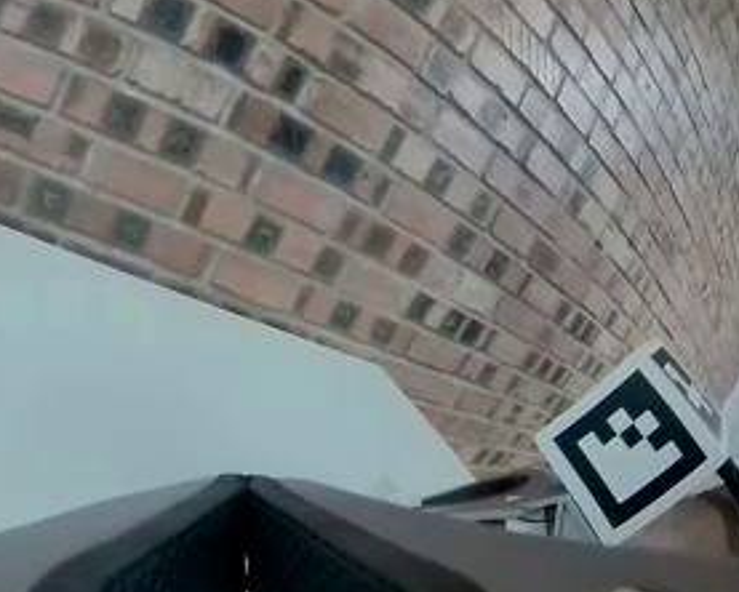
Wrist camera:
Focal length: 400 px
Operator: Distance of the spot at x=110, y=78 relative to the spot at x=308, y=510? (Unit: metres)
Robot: 0.445 m
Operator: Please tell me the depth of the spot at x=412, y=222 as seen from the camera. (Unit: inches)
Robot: 23.1 in
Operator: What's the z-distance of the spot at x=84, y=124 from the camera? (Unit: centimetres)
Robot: 32.9 cm
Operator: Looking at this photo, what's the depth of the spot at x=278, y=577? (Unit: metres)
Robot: 0.089 m
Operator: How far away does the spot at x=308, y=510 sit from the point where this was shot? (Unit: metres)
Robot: 0.088 m
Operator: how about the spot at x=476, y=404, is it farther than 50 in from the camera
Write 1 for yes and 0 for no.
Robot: 0
